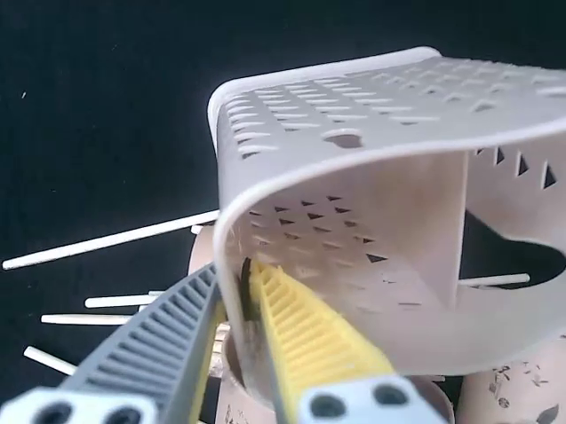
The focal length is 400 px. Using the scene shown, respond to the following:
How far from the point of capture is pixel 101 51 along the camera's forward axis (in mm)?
265

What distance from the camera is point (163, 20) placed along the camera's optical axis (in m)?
0.266

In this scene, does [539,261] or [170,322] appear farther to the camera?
[539,261]

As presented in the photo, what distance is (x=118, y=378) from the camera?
67 millimetres

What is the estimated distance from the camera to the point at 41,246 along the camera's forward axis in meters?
0.261

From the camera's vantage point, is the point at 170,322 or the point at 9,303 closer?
the point at 170,322

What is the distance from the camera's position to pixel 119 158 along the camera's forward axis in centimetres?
26.5

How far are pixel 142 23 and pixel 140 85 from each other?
41 millimetres

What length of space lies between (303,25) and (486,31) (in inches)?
4.92

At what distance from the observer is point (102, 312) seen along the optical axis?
262 mm

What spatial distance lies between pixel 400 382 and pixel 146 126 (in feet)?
0.800

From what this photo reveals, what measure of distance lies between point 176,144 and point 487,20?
0.227m

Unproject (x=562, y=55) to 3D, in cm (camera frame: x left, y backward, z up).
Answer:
(-19.2, -27.5, 10.8)

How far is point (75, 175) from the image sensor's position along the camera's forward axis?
0.263 m

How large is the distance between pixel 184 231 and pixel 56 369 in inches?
4.73

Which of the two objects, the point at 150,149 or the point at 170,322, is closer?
the point at 170,322

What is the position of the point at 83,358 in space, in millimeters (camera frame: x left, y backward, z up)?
(130, -261, -95)

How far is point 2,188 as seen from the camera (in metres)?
0.262

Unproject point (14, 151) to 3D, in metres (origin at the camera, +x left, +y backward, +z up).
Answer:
(0.175, -0.263, 0.040)

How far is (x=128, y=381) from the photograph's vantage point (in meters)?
0.067

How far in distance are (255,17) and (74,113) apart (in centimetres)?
13.5
